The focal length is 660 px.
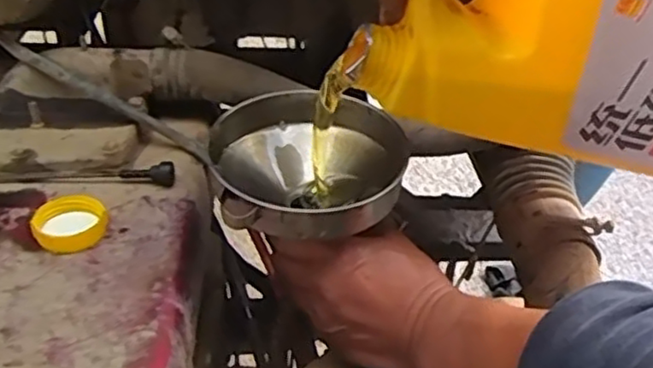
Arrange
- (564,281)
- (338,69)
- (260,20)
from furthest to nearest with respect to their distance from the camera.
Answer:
1. (260,20)
2. (564,281)
3. (338,69)

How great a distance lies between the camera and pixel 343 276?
44.0cm

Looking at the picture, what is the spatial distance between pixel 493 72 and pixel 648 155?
126 millimetres

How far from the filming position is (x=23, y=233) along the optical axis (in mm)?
452

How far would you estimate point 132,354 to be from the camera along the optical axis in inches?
15.03

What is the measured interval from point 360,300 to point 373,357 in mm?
45

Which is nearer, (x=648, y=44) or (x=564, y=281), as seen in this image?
(x=648, y=44)

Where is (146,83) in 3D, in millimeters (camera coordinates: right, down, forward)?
(-153, -85, 560)

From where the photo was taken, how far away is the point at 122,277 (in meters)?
0.43

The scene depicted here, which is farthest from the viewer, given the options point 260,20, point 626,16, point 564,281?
point 260,20

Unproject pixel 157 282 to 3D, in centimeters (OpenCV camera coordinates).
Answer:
(-10.9, 6.4, 42.6)

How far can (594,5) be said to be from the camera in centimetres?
36.5

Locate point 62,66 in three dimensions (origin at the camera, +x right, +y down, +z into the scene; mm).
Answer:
(-213, -95, 534)

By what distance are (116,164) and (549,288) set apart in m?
0.34

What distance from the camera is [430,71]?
39.9cm

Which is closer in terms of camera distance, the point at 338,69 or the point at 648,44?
the point at 648,44

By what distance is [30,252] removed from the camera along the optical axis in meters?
0.44

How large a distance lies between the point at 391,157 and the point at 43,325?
0.808 ft

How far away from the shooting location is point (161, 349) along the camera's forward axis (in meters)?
0.39

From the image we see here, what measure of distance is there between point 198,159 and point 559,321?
1.095 ft

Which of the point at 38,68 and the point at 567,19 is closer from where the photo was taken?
the point at 567,19

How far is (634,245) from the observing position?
1.63m

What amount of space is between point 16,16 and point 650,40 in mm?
447
